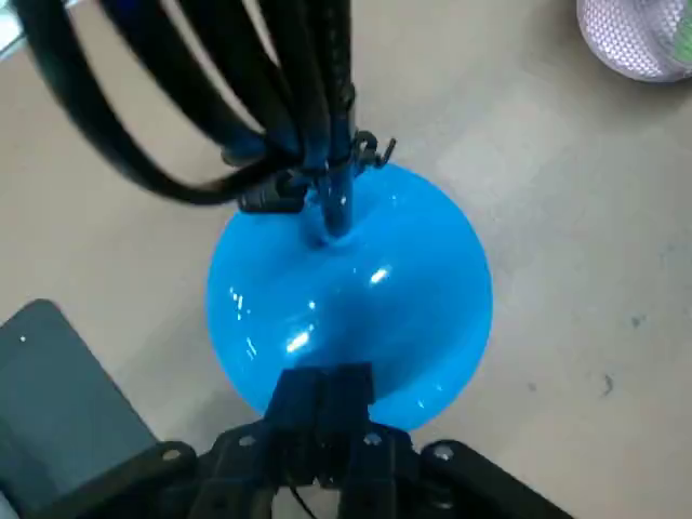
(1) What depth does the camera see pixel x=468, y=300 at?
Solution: The depth is 19.4 centimetres.
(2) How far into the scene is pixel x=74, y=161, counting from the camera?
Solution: Pixel x=74, y=161 sits about 21.8 centimetres away.
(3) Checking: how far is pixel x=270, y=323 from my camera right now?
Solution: Around 19.6 centimetres.
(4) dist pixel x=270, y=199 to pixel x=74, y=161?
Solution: The distance is about 14.4 centimetres.
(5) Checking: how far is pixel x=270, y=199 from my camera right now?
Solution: About 14.2 centimetres.
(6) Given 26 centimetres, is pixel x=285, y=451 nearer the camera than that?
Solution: yes
